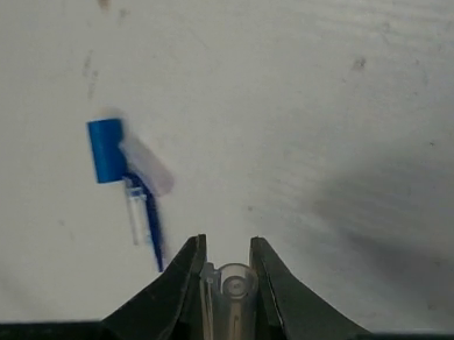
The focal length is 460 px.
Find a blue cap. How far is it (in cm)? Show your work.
Position in the image: (104, 150)
Edge pixels: (103, 119), (114, 182)
Span in the image = √((114 - 103)² + (182 - 119)²) = 64 px
Physical span ≈ 3.1 cm
Depth = focal length · physical span / span in the image = 460 · 3.1 / 64 = 22.3 cm
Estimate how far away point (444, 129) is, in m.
0.139
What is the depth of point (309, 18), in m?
0.159
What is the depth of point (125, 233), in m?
0.240
